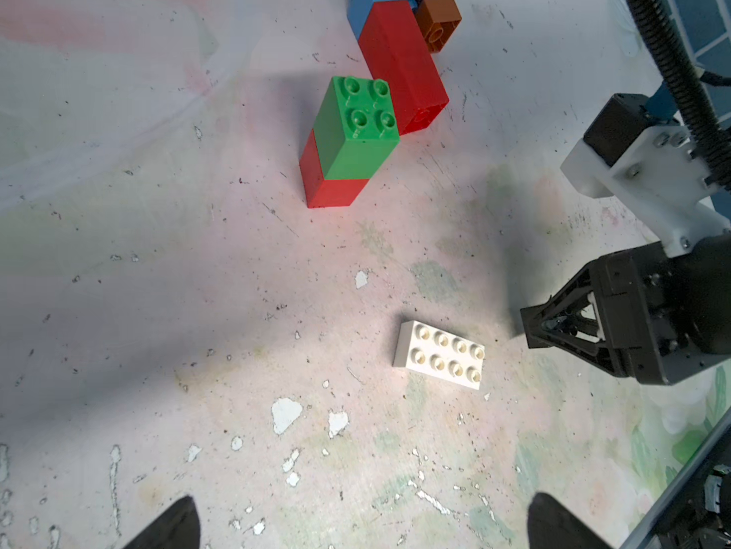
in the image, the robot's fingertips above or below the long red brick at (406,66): below
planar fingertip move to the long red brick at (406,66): right by 1.2 in, then up by 4.9 in
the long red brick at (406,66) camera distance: 9.4 in
